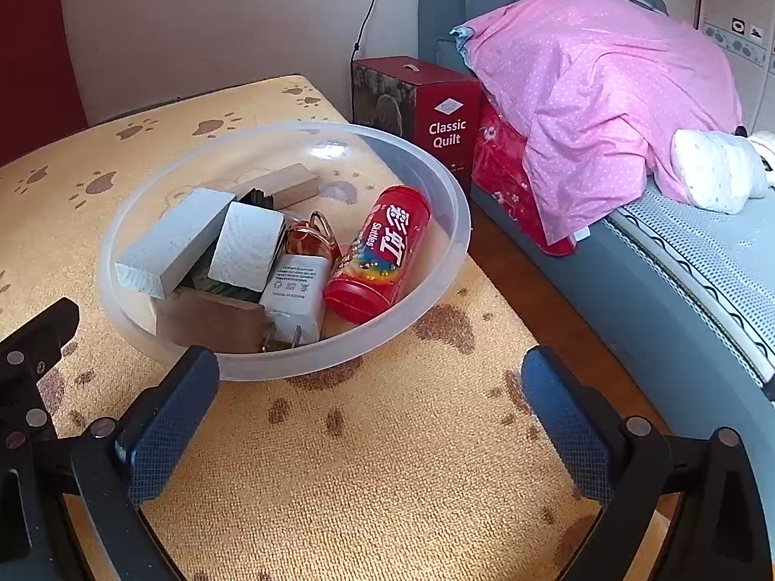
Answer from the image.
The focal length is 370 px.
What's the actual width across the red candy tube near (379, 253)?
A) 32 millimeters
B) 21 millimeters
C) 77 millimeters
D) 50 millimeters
A
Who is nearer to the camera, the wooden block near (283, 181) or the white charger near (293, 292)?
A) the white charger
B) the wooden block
A
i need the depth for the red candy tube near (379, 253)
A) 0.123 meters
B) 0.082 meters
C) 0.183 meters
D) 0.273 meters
C
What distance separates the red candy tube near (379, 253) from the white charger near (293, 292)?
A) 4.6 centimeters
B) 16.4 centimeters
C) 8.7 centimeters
A
